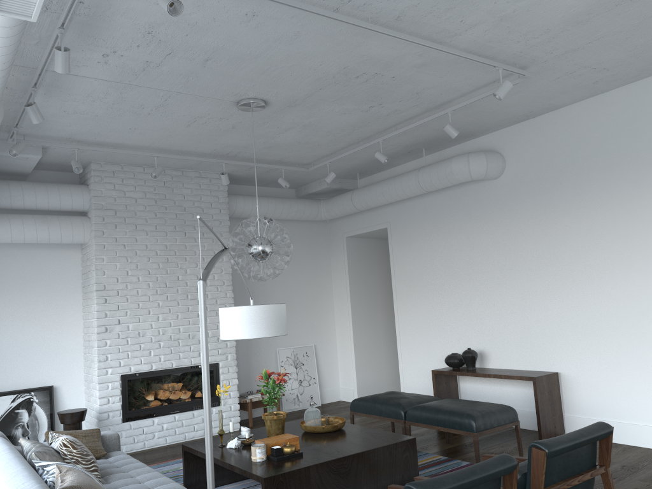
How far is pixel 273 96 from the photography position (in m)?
4.78

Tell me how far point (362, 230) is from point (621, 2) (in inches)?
194

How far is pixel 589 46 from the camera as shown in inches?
167

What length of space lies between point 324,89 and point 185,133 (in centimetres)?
164

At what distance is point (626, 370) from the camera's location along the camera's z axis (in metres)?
5.10

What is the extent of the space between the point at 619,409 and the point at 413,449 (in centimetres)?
223

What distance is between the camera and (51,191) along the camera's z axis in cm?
612

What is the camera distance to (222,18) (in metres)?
3.47

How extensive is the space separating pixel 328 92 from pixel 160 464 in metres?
3.88

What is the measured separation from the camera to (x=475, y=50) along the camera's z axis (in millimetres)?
4175

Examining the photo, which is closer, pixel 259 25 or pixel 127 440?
pixel 259 25

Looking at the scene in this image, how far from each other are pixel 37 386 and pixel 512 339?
5.22 metres

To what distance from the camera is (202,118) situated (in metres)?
5.21

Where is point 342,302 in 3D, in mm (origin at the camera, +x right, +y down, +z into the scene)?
(255, 880, 8529)

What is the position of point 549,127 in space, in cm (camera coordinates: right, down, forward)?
(227, -119, 574)

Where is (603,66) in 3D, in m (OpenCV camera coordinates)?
(2.28, -1.47, 4.65)

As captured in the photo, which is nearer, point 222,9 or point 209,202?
point 222,9

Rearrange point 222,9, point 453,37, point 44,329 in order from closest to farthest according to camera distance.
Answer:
point 222,9 < point 453,37 < point 44,329

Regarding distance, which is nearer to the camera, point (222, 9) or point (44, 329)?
point (222, 9)

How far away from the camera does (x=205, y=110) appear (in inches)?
197

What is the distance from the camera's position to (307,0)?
3326 mm

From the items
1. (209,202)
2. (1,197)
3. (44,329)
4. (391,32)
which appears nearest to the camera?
(391,32)

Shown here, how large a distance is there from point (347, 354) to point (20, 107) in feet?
18.0
